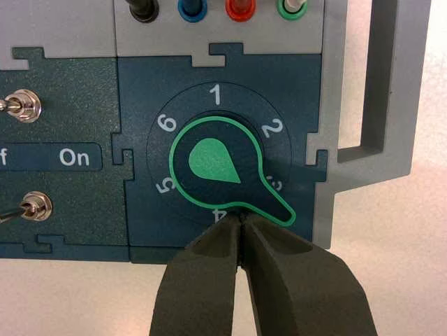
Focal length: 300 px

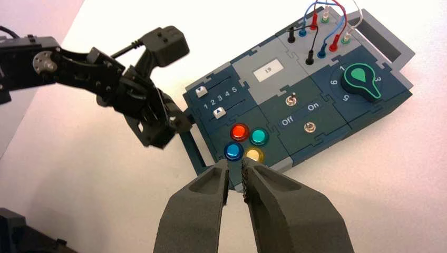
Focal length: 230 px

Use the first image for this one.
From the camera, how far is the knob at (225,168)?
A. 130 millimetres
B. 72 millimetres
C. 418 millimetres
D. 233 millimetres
A.
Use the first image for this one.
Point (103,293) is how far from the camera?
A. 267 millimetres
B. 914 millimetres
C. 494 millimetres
A.
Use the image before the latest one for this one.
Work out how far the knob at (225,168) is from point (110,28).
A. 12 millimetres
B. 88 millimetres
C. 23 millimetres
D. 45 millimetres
B.
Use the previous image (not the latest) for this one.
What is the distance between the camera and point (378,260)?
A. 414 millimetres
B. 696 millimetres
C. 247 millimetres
C.
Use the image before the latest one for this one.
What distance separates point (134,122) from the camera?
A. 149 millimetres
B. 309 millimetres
A.
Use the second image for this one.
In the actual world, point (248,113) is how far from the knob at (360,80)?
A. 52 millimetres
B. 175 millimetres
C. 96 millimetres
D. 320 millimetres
B.
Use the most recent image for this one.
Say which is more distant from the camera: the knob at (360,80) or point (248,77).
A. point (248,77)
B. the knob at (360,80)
A.
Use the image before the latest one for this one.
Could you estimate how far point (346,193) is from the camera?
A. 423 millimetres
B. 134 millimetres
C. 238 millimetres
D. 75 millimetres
C.
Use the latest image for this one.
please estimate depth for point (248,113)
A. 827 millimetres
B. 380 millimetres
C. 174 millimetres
B.
